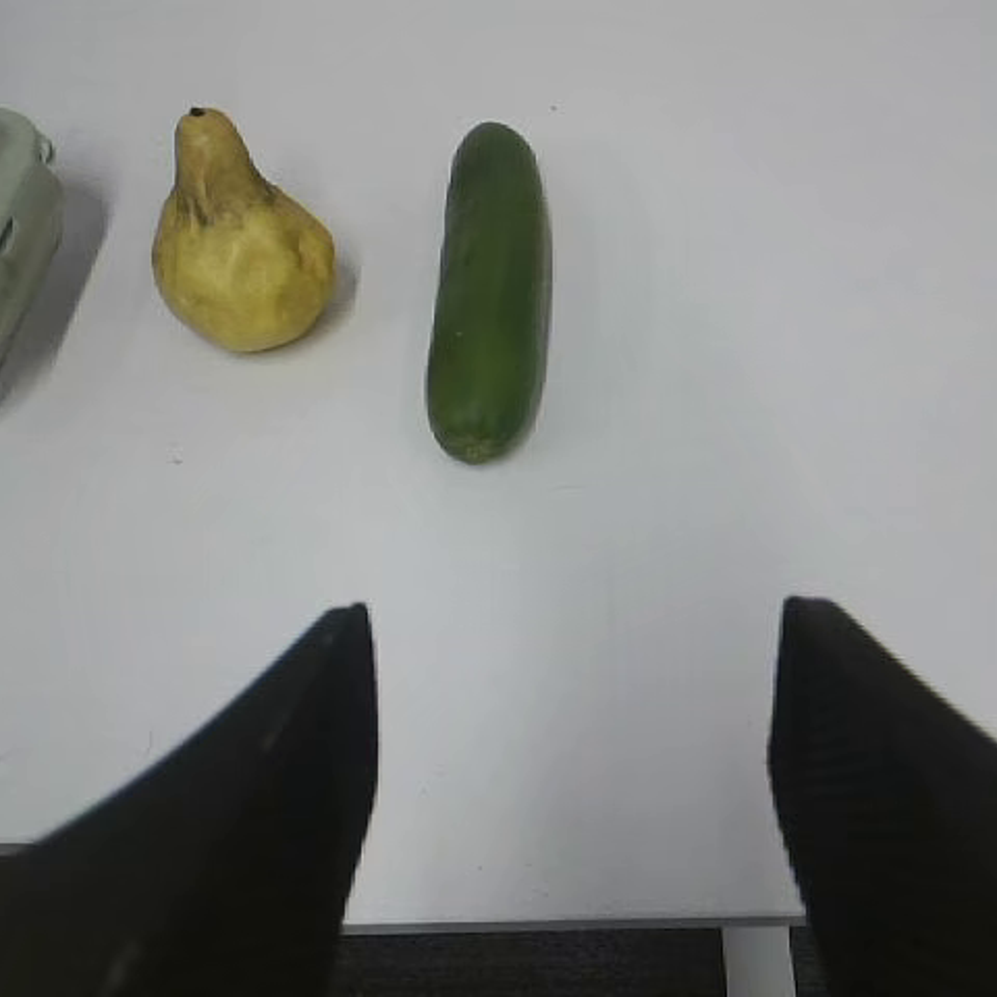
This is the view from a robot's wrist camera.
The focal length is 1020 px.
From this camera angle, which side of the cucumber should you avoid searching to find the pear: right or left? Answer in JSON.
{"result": "right"}
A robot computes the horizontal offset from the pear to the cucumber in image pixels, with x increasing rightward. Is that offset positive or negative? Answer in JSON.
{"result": "positive"}
